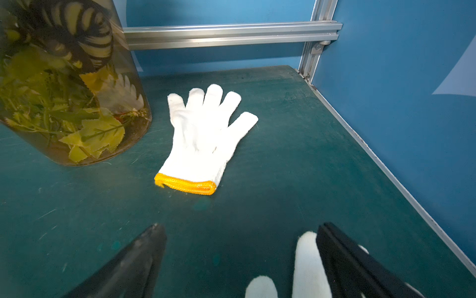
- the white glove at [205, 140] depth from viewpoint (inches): 9.7
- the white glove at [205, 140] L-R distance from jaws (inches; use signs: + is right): -2.1
